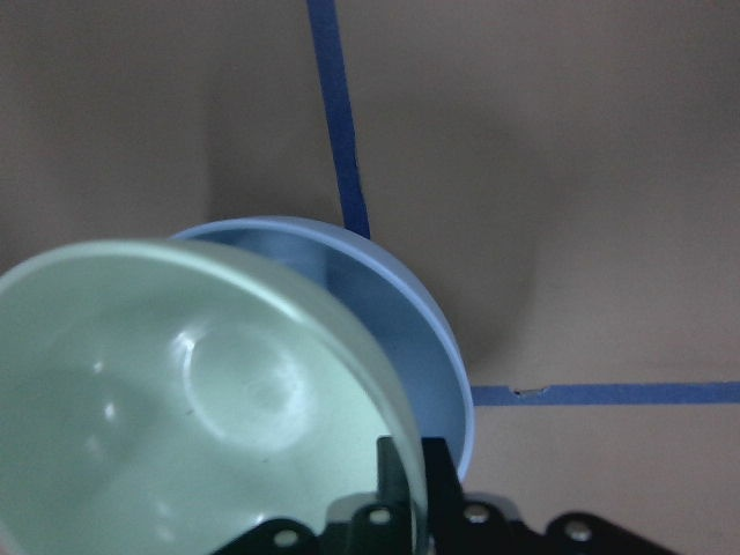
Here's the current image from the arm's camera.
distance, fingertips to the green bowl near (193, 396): 3.5 in
